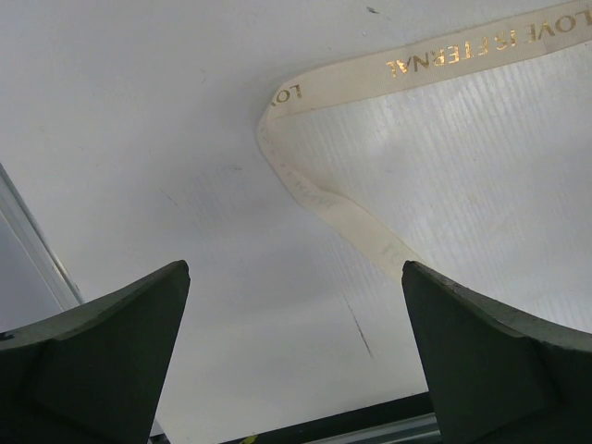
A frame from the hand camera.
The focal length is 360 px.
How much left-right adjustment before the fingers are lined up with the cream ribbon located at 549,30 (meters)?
Right: 0.145 m
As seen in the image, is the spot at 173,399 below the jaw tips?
Yes
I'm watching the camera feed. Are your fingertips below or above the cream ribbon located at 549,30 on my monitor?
Below
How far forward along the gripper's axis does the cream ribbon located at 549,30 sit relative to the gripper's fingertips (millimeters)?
Approximately 135 mm
